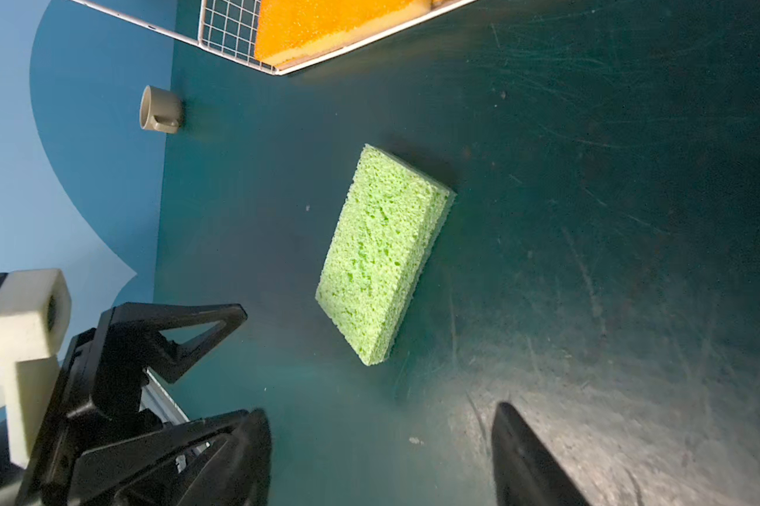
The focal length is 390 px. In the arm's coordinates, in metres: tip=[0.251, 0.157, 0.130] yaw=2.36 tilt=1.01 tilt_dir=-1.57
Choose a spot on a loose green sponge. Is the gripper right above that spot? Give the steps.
Loose green sponge: at (382, 256)
Where the gripper would land: (574, 354)
Error right in the image ≈ -0.103 m
Error up in the image ≈ 0.044 m
Image right, in the arm's axes = (cos(yaw), sin(yaw)) = (cos(2.36), sin(2.36)) = (-0.710, 0.704)
Image up, in the arm's axes = (-sin(yaw), cos(yaw)) = (-0.704, -0.710)
Move = error right × image right + error up × image up = -0.103 × (-0.710, 0.704) + 0.044 × (-0.704, -0.710) = (0.042, -0.104) m
Goal = tip + move = (0.251, 0.157) + (0.042, -0.104) = (0.293, 0.053) m
Length of the move = √(0.042² + (-0.104)²) = 0.112 m
Lined up (within 0.02 m)? 0.112 ≥ 0.02, so no
